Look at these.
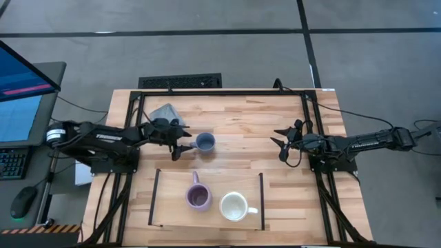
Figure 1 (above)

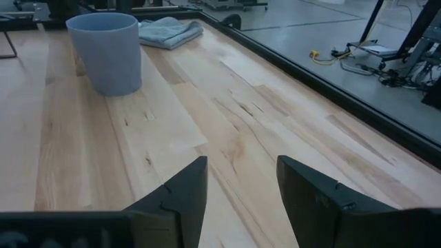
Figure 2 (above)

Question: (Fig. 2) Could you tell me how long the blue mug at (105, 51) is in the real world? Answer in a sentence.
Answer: End to end, the blue mug at (105, 51) spans about 0.123 m.

